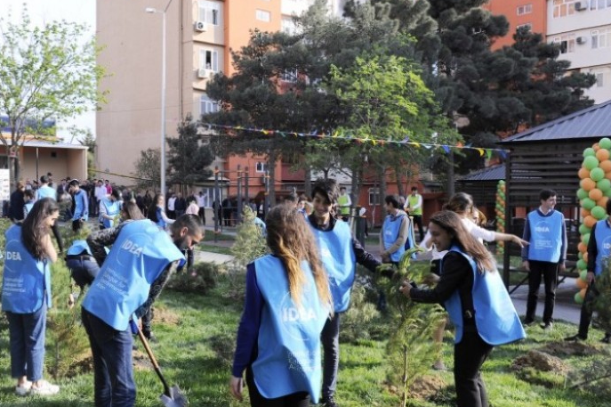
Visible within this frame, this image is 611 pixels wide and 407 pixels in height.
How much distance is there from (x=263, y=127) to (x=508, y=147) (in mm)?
16311

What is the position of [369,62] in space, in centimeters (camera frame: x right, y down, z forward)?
(223, -495, 2240)

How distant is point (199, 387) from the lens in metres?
5.62

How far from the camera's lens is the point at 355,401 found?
547 centimetres

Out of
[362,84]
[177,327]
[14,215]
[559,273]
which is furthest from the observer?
[362,84]

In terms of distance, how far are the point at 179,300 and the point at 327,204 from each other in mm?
5664

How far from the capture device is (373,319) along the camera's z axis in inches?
322

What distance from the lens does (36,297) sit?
4980 millimetres

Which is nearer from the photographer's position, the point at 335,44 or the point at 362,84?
the point at 362,84

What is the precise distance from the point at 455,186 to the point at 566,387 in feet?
83.9

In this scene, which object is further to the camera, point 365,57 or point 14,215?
point 365,57

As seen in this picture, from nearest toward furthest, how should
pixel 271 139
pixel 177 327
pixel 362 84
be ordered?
pixel 177 327 < pixel 362 84 < pixel 271 139

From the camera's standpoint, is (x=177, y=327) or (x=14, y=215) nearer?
(x=177, y=327)

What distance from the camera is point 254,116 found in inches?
1083

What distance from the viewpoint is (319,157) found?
73.8 feet

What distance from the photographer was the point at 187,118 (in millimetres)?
31316

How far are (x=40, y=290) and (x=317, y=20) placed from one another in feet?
84.2

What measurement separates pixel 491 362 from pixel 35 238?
4.86 metres

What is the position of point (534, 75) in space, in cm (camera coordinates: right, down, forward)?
(1192, -668, 3383)

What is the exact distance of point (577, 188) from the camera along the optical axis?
36.4 feet

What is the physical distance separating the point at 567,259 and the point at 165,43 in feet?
99.6

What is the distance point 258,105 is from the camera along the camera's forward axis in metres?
27.4

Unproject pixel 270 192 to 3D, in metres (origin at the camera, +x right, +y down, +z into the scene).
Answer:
(-1.45, -0.44, 25.87)
